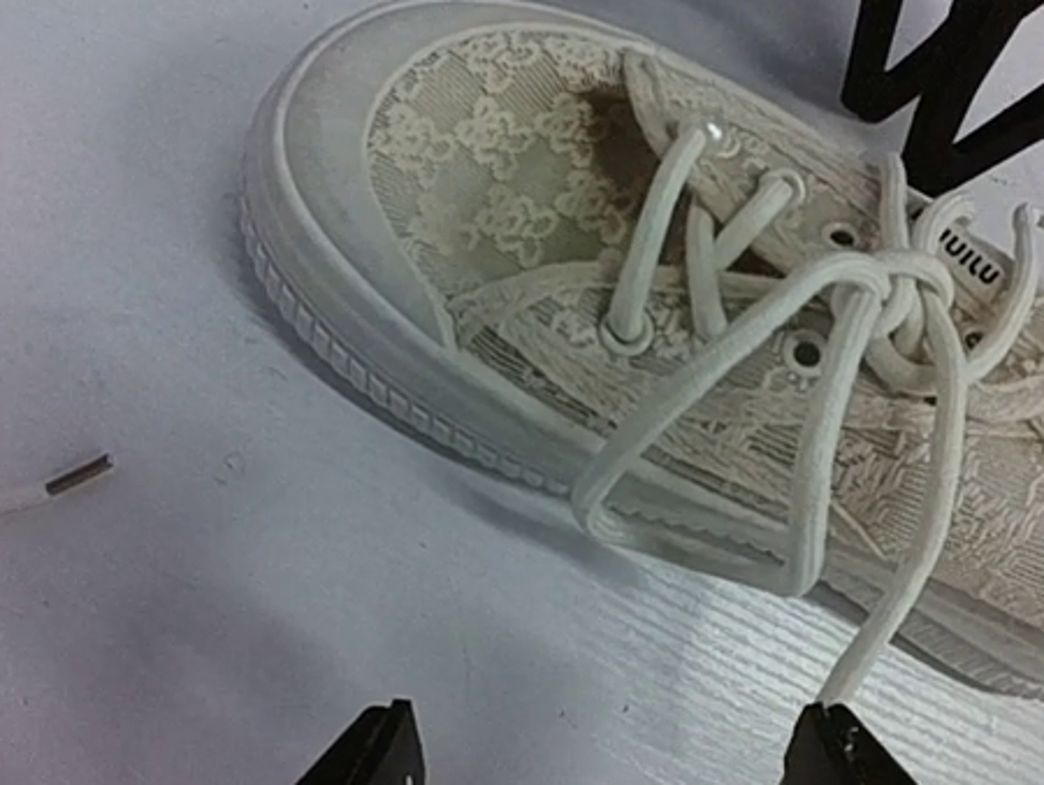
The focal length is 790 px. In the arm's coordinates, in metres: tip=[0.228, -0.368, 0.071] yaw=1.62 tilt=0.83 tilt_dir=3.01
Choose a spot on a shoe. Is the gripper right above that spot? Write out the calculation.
Shoe: pixel (597, 270)
Spot straight below the gripper: (560, 695)
Error right in the image ≈ 0.000 m
Error up in the image ≈ 0.075 m
Image right, in the arm's axes = (cos(yaw), sin(yaw)) = (cos(1.62), sin(1.62)) = (-0.049, 0.999)
Image up, in the arm's axes = (-sin(yaw), cos(yaw)) = (-0.999, -0.049)
Move = error right * image right + error up * image up = 0.000 * (-0.049, 0.999) + 0.075 * (-0.999, -0.049) = (-0.075, -0.004) m
Target = tip + move = (0.228, -0.368) + (-0.075, -0.004) = (0.153, -0.372) m
Length of the move = sqrt((-0.075)^2 + (-0.004)^2) = 0.075 m
Lined up (within 0.02 m)? 0.075 >= 0.02, so no
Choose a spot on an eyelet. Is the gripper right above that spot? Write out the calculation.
Eyelet: pixel (613, 340)
Spot straight below the gripper: (560, 695)
Error right in the image ≈ 0.003 m
Error up in the image ≈ 0.062 m
Image right, in the arm's axes = (cos(yaw), sin(yaw)) = (cos(1.62), sin(1.62)) = (-0.049, 0.999)
Image up, in the arm's axes = (-sin(yaw), cos(yaw)) = (-0.999, -0.049)
Move = error right * image right + error up * image up = 0.003 * (-0.049, 0.999) + 0.062 * (-0.999, -0.049) = (-0.062, 0.000) m
Target = tip + move = (0.228, -0.368) + (-0.062, 0.000) = (0.166, -0.368) m
Length of the move = sqrt((-0.062)^2 + 0.000^2) = 0.062 m
Lined up (within 0.02 m)? 0.062 >= 0.02, so no
